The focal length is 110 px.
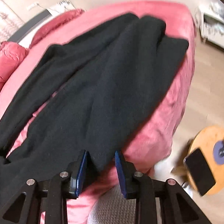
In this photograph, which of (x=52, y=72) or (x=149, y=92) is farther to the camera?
(x=52, y=72)

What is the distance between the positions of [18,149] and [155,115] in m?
0.272

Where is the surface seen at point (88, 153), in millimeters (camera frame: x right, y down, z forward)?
(-25, 47, 119)

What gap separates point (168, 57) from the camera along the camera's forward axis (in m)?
0.163

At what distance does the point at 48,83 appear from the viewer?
23.5cm

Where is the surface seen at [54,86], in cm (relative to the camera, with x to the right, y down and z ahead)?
(-12.8, -5.9, 22.6)

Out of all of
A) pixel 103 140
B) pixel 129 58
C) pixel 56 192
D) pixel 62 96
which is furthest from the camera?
pixel 62 96

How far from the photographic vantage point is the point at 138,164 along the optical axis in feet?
0.388

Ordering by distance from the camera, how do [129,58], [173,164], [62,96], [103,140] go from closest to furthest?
[103,140] < [129,58] < [62,96] < [173,164]

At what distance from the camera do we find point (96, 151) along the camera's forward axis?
11.6 centimetres

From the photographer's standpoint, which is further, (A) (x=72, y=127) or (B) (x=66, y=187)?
(A) (x=72, y=127)

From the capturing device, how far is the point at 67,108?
7.17 inches

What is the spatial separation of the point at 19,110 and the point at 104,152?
0.270 m

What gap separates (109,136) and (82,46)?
258 mm

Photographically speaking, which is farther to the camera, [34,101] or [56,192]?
[34,101]

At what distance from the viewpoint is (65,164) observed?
13.6cm

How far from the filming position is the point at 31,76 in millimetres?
266

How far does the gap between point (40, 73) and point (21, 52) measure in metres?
0.933

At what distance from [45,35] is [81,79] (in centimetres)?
124.0

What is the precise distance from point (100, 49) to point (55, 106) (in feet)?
0.546

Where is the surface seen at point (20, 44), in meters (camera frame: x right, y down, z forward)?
(-1.346, -1.097, 1.066)

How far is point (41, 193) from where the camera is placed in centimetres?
5.2

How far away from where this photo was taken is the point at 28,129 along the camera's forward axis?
0.194 meters
